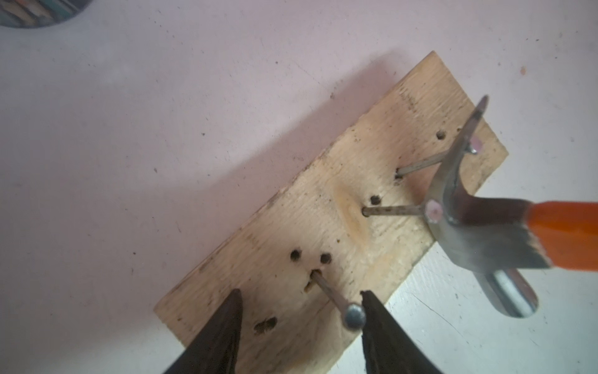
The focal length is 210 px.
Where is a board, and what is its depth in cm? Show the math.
Pixel: (312, 221)
Edge pixels: (292, 180), (393, 291)
Span in the image = sqrt((393 - 292)**2 + (291 - 180)**2) = 150 px
Actual span ~ 7.5 cm
Depth = focal length * actual span / span in the image = 210 * 7.5 / 150 = 10.5 cm
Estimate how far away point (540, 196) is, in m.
0.183
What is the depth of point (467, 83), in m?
0.178
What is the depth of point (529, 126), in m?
0.187
